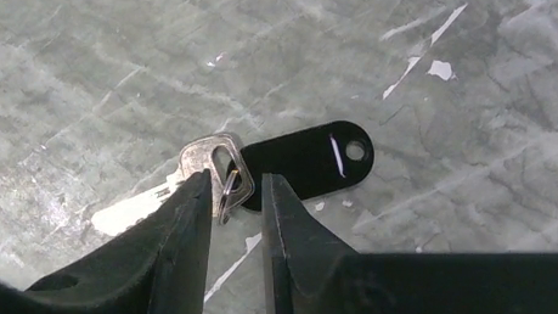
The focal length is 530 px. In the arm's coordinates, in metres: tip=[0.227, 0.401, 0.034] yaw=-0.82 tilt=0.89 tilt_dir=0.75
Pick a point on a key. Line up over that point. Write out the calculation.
Key: at (113, 218)
Spot straight below the gripper: (239, 177)
Gap right in the picture ≈ -0.041 m
Gap up in the picture ≈ -0.013 m
Picture right, in the arm's axes = (cos(yaw), sin(yaw)) = (cos(-0.82), sin(-0.82)) = (0.682, -0.731)
Picture up, in the arm's axes = (-sin(yaw), cos(yaw)) = (0.731, 0.682)
Move = gap right × picture right + gap up × picture up = -0.041 × (0.682, -0.731) + (-0.013) × (0.731, 0.682) = (-0.037, 0.021) m
Goal = tip + move = (0.227, 0.401) + (-0.037, 0.021) = (0.190, 0.422) m
Distance to move = √((-0.037)² + 0.021²) = 0.043 m
Already lined up (within 0.02 m)? 0.043 ≥ 0.02, so no
